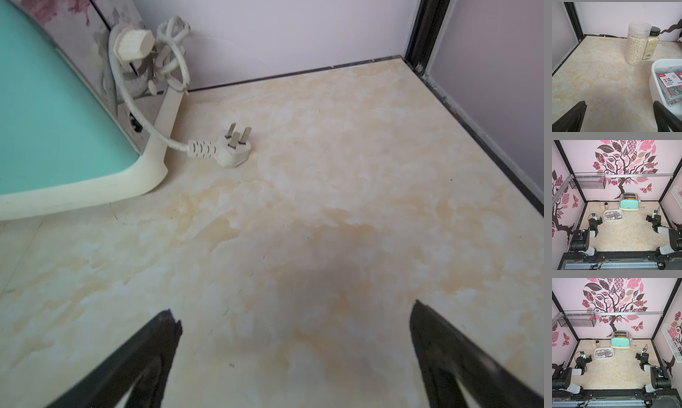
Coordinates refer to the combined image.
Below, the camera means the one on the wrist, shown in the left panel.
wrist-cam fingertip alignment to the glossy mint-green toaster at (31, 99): Left by 186 mm / up by 62 mm
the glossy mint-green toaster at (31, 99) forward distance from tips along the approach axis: 113 mm
